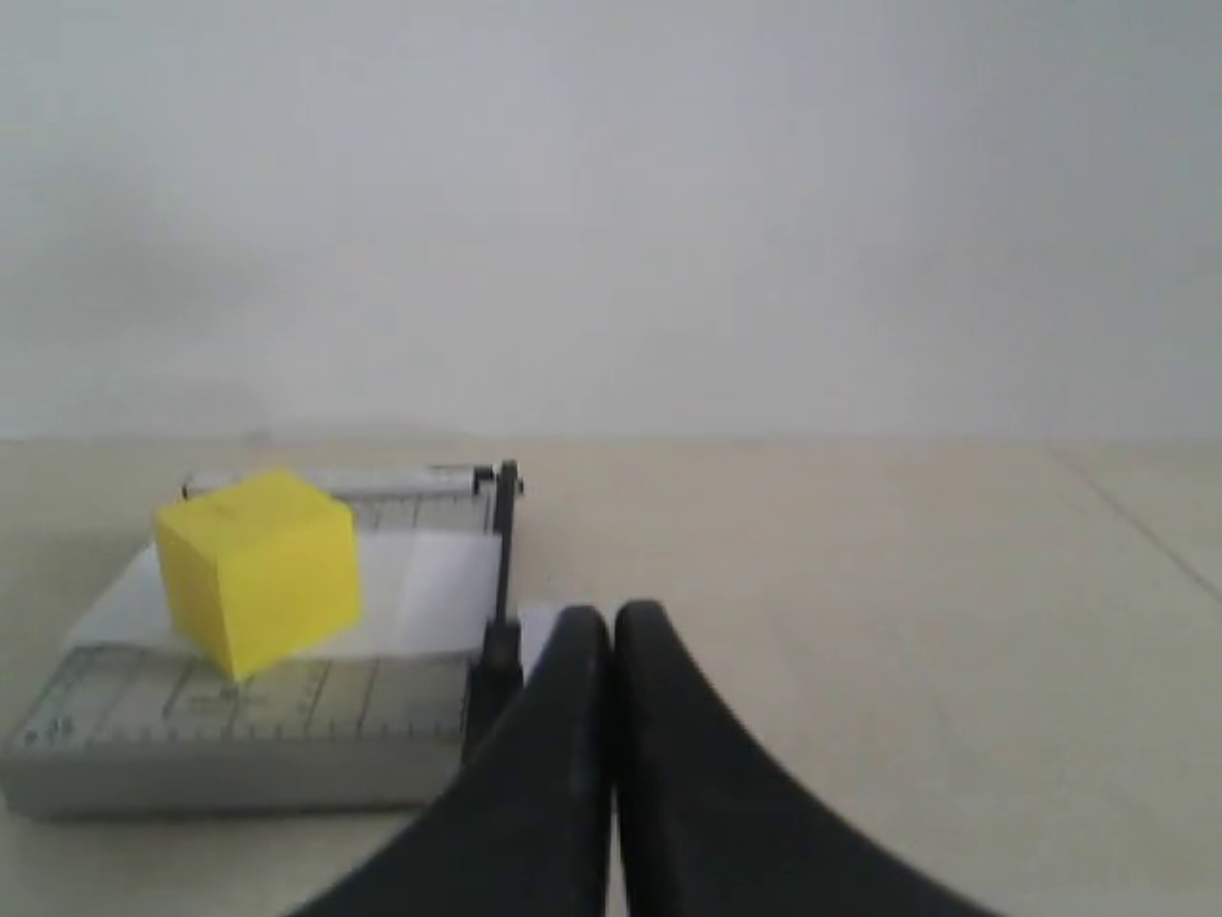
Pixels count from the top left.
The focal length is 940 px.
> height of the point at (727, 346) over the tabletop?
Approx. 7.6 cm
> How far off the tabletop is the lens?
Approx. 29.2 cm
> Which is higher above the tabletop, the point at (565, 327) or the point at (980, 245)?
The point at (980, 245)
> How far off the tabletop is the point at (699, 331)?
Approx. 8.7 cm
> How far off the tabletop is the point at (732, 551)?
Approx. 0.0 cm
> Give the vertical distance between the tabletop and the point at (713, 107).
Approx. 23.7 cm
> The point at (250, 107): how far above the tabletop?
Approx. 23.3 cm
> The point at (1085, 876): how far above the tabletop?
Approx. 0.0 cm
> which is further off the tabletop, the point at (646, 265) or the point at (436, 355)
The point at (646, 265)
